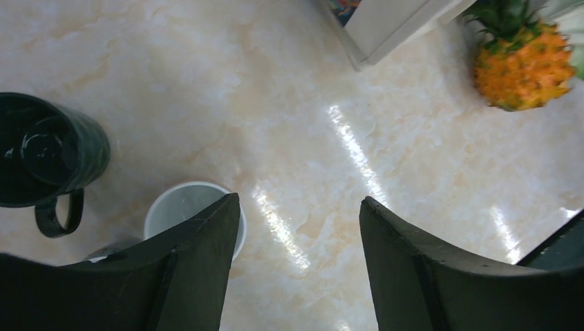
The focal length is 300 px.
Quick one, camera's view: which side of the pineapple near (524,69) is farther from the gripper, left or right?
right

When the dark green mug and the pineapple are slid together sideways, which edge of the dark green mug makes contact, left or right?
right

